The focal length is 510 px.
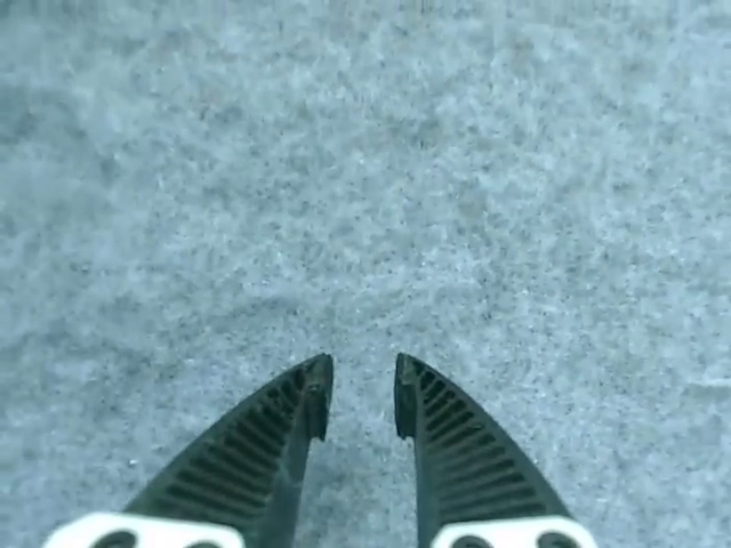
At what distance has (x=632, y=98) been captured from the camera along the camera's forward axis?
160mm

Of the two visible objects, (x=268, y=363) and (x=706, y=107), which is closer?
(x=268, y=363)

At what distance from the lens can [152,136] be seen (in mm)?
137

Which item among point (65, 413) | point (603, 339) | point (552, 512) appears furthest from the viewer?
point (603, 339)

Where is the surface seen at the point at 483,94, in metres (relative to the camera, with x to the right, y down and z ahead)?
(0.031, -0.053, 0.153)

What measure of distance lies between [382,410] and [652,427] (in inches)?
3.04

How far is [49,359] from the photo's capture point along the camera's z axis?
126mm

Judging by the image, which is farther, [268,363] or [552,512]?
[268,363]

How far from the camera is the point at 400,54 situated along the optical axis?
0.151m

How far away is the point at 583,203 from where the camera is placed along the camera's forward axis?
0.498 feet

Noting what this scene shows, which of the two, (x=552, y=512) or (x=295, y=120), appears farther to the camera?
(x=295, y=120)

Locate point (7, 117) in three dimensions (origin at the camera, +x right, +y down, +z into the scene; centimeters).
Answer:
(-9.5, -4.1, 13.2)

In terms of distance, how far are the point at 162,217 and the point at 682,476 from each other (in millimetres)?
159

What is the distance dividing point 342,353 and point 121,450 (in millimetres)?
58

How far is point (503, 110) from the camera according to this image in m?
0.153

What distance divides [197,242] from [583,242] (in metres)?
0.108

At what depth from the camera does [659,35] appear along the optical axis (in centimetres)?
16.5

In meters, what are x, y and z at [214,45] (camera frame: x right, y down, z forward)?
(-0.045, -0.063, 0.143)

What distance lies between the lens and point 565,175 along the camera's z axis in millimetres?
152

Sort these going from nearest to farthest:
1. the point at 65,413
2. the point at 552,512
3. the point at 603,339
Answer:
the point at 552,512
the point at 65,413
the point at 603,339

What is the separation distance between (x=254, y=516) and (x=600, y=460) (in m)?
0.103

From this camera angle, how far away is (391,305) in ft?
0.458

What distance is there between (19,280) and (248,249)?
5.5cm
